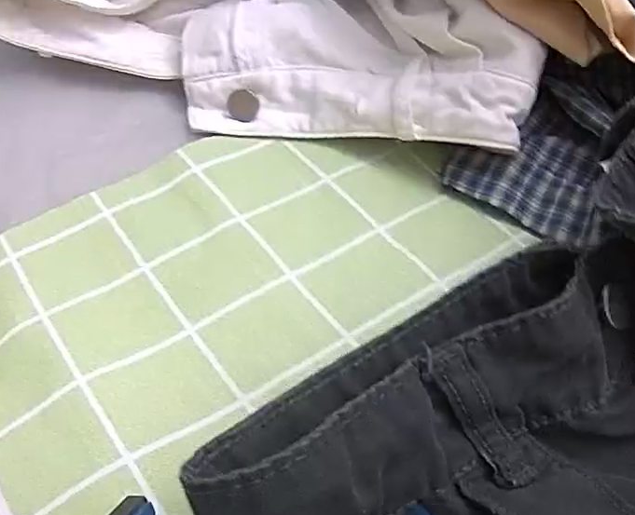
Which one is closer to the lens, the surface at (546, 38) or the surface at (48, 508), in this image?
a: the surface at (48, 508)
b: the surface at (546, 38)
a
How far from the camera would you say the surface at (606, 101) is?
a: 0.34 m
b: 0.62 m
a
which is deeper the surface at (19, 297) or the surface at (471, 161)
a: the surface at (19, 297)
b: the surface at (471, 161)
b
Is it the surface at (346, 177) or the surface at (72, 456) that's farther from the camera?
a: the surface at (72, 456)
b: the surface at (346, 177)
b
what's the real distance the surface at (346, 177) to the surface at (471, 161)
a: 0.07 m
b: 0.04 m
a
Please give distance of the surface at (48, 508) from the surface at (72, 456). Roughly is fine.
0.02 m
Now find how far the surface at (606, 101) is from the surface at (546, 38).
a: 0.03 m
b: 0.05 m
b
